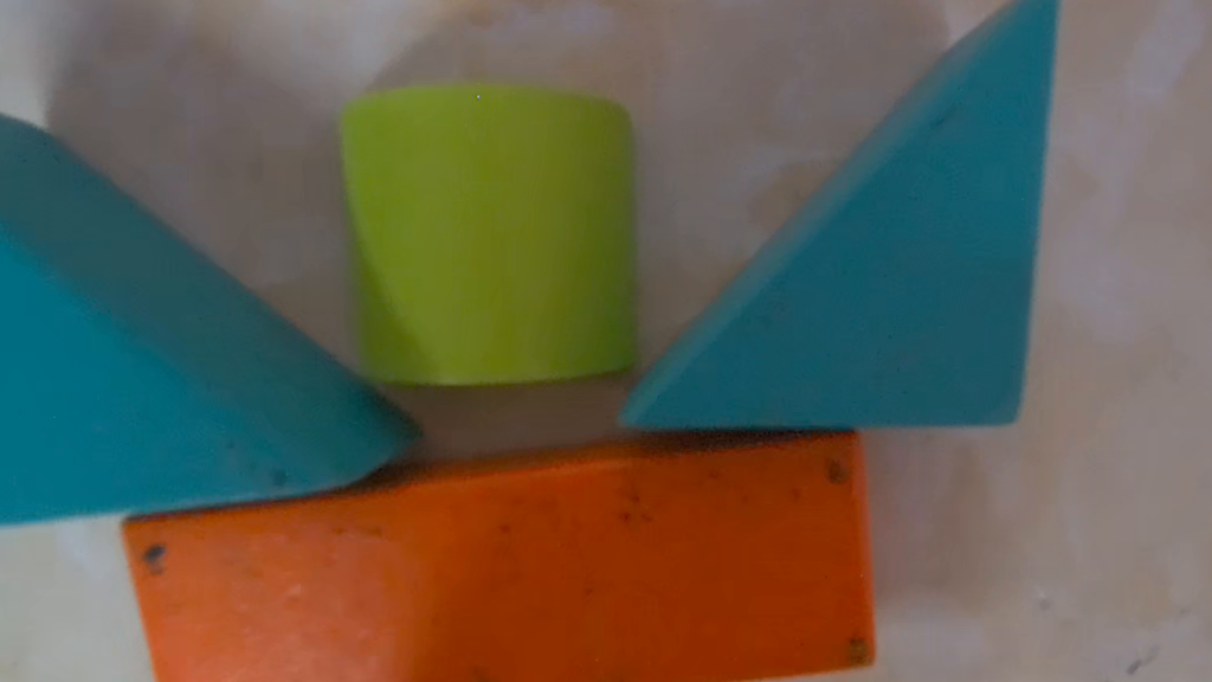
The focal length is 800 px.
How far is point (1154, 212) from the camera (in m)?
0.110
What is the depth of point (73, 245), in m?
0.083
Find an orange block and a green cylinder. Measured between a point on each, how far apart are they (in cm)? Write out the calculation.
Orange block: at (502, 592), depth ≈ 9.9 cm
Green cylinder: at (487, 232), depth ≈ 8.9 cm
Offset across the image ≈ 3.9 cm
Depth offset = 9.9 − 8.9 = 1.0 cm
Total distance = √(offset across the image² + depth offset²) = √(3.9² + 1.0²) = 4.0 cm
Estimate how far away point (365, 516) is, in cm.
9.6
